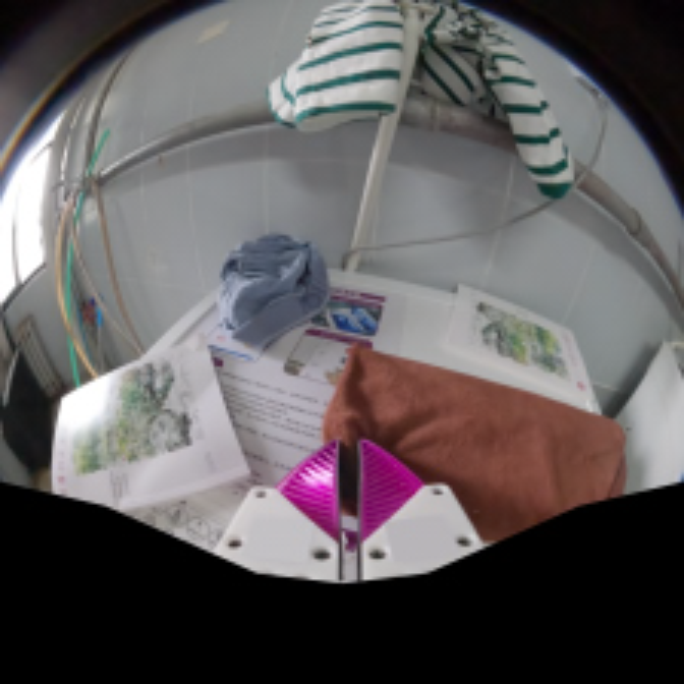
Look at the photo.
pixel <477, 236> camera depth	36.2 centimeters
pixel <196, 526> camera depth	13.2 centimeters
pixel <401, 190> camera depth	35.9 centimeters
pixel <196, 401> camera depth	20.8 centimeters
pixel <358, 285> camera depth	40.6 centimeters
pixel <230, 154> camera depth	37.6 centimeters
